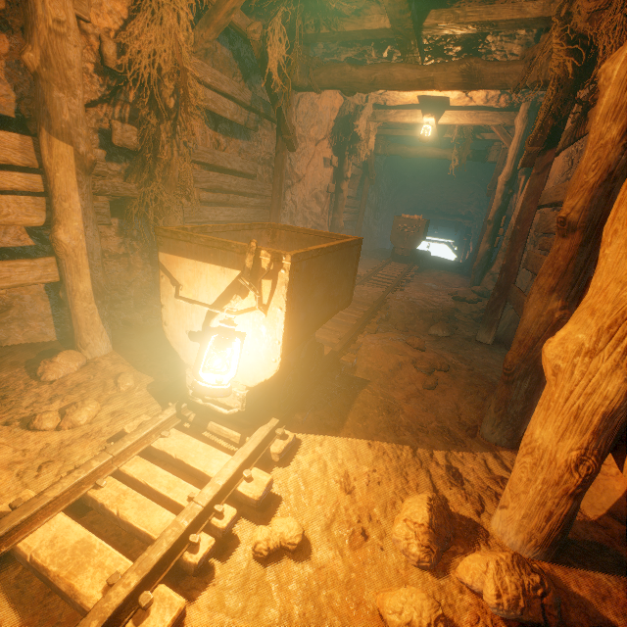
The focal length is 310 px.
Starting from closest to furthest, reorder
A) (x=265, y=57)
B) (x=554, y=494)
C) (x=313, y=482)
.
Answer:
(x=554, y=494), (x=313, y=482), (x=265, y=57)

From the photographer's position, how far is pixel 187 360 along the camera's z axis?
2.29 meters

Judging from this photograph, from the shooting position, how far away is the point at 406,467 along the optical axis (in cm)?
246

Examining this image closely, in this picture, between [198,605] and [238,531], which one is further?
[238,531]

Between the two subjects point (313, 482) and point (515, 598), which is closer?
point (515, 598)

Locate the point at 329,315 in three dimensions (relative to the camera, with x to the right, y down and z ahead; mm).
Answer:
(139, 21, 2699)

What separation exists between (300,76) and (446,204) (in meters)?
15.8

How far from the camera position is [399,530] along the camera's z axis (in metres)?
1.86

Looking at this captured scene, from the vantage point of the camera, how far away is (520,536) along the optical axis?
6.03 ft

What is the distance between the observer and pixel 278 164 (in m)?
5.89

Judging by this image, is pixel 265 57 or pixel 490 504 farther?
pixel 265 57

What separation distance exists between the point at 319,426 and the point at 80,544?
1.64 m

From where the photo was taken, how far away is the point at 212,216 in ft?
16.0

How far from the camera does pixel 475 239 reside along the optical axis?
17.5m

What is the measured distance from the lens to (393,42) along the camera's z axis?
5031 millimetres

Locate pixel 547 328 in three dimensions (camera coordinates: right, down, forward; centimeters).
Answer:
(183, 12, 245)

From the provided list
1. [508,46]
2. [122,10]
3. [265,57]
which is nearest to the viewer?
[122,10]

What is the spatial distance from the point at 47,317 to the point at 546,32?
272 inches

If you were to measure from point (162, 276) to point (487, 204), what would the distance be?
54.5 ft

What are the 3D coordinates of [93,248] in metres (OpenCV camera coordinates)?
(-2.15, -0.64, 3.07)

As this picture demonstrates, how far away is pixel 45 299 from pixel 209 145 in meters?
3.14

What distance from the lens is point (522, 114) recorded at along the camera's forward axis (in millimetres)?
7008

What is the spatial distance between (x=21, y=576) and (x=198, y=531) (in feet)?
2.66
